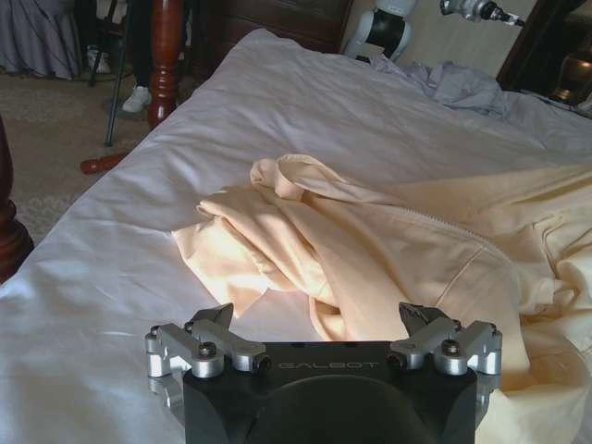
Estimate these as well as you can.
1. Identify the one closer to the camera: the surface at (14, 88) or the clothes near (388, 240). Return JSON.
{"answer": "clothes near (388, 240)"}
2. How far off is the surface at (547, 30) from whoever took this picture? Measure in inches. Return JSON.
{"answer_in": 121.3}
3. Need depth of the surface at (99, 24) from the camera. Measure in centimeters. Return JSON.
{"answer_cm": 247.9}
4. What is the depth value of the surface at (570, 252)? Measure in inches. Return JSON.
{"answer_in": 17.3}
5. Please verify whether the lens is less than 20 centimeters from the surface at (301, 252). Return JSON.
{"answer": false}
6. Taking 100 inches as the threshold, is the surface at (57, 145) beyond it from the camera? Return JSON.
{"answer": false}
